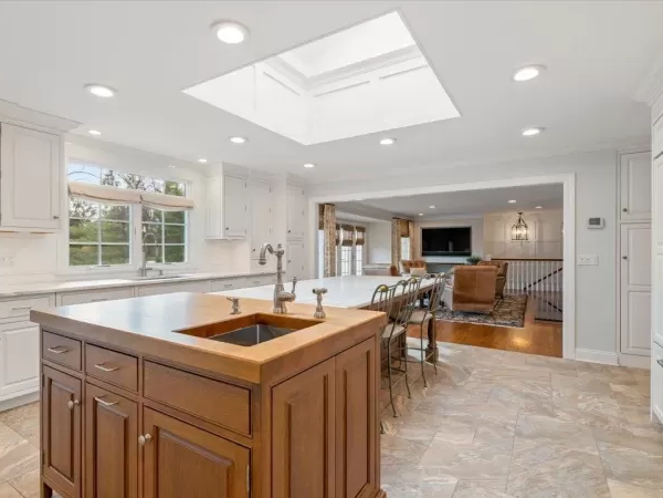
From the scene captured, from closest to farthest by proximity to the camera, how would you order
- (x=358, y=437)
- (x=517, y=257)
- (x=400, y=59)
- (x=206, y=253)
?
(x=358, y=437) < (x=400, y=59) < (x=206, y=253) < (x=517, y=257)

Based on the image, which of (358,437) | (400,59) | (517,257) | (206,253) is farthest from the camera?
(517,257)

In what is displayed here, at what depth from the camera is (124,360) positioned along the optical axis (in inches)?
51.0

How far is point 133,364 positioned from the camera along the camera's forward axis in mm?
1272

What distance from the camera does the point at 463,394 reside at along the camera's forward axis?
3.20 metres

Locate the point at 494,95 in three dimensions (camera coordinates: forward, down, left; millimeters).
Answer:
(2765, -1071, -1134)

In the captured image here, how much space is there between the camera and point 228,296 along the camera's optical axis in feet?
7.77

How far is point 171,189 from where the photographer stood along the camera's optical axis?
15.4 feet

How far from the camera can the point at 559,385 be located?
3.42 meters

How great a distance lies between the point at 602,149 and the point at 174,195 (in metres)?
4.74

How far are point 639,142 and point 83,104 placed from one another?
4.94 metres

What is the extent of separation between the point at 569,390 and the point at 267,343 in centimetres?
320

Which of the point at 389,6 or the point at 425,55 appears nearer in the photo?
the point at 389,6

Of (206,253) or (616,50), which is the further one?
(206,253)

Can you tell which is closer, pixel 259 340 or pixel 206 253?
pixel 259 340

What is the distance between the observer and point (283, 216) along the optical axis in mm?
5603

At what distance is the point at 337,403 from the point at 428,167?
4.14 m

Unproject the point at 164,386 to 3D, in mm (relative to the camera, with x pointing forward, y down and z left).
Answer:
(1186, 432, 527)

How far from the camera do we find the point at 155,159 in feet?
14.2

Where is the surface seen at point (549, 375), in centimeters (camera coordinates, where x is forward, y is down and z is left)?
(368, 117, -201)

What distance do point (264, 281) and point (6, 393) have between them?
2.94 metres

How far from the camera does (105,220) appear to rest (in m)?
4.01

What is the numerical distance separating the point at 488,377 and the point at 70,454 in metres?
3.26
